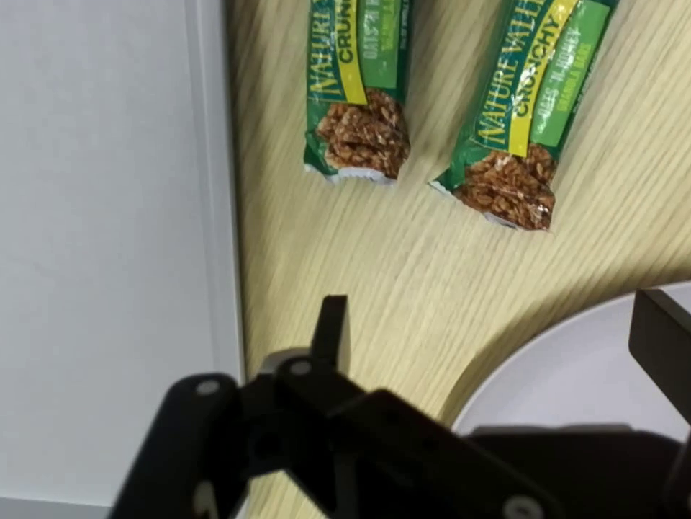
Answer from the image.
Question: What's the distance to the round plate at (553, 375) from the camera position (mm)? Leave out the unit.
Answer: 262

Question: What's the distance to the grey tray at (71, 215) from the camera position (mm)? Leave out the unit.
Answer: 263

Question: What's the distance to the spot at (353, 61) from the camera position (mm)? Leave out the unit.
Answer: 194

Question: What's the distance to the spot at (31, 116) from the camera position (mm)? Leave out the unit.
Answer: 246

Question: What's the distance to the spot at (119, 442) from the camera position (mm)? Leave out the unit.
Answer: 318

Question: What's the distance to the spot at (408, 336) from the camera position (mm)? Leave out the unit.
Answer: 271

